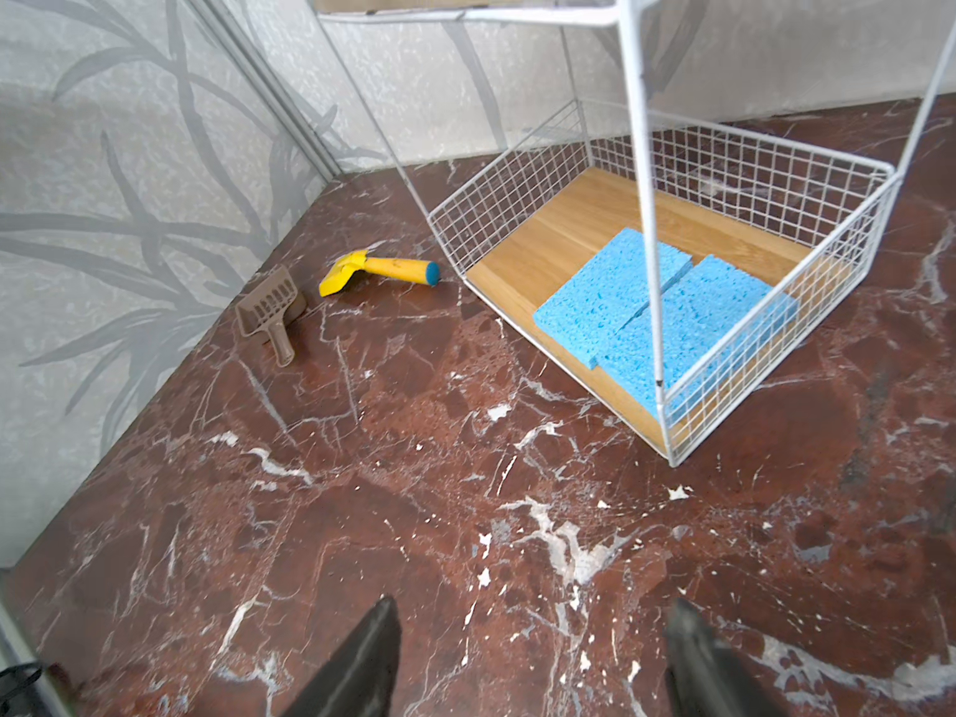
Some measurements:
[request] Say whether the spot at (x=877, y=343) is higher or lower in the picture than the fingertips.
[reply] Higher.
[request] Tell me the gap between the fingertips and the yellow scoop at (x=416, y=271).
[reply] 438 millimeters.
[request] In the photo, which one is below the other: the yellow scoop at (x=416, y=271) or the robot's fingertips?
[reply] The robot's fingertips.
